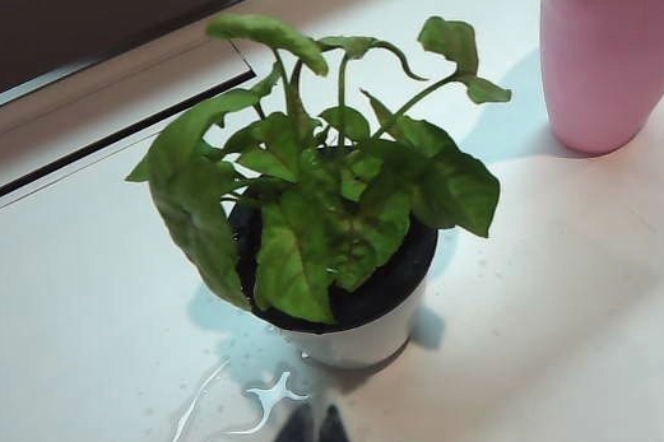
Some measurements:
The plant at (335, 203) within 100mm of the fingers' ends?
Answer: no
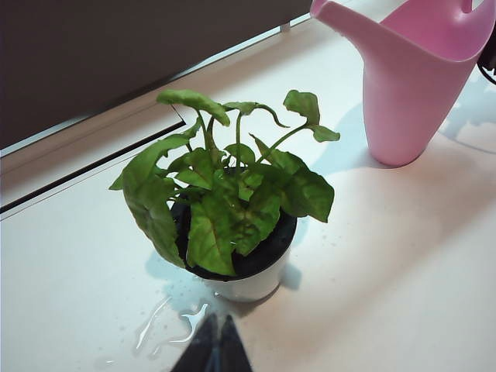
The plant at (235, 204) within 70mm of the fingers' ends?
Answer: no
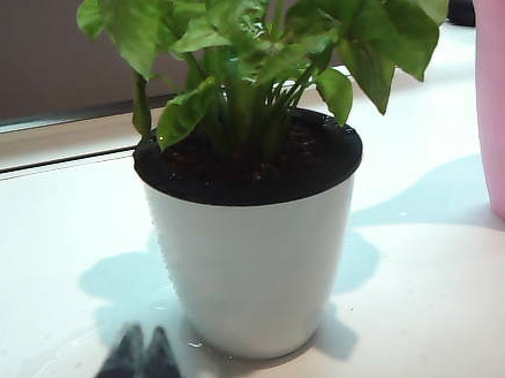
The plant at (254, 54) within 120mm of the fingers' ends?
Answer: no
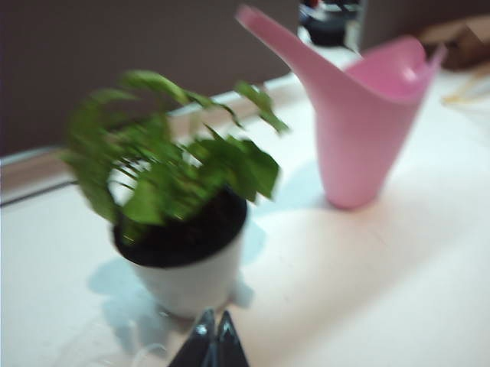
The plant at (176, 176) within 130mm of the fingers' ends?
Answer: no
